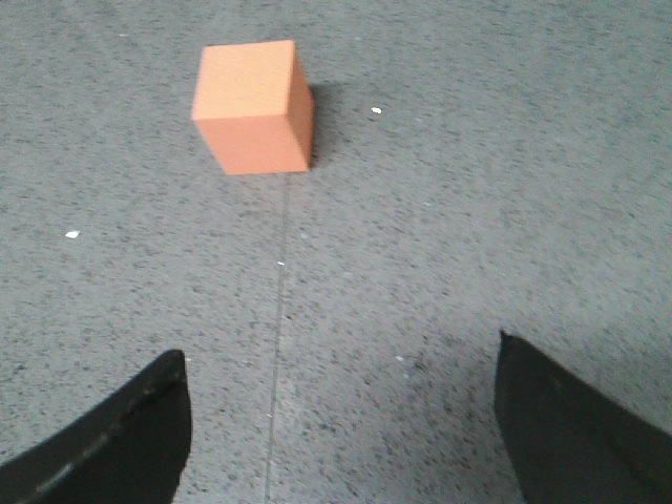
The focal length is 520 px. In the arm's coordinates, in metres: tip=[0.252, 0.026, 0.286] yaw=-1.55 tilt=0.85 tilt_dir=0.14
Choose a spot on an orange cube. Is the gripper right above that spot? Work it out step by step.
Orange cube: pixel (253, 100)
Spot straight below the gripper: (392, 458)
Error right in the image ≈ -0.068 m
Error up in the image ≈ 0.198 m
Image right, in the arm's axes = (cos(yaw), sin(yaw)) = (cos(-1.55), sin(-1.55)) = (0.021, -1.000)
Image up, in the arm's axes = (-sin(yaw), cos(yaw)) = (1.000, 0.021)
Move = error right · image right + error up · image up = -0.068 · (0.021, -1.000) + 0.198 · (1.000, 0.021) = (0.197, 0.072) m
Target = tip + move = (0.252, 0.026) + (0.197, 0.072) = (0.449, 0.098) m
Length of the move = √(0.197² + 0.072²) = 0.210 m
Lined up (within 0.02 m)? 0.210 ≥ 0.02, so no
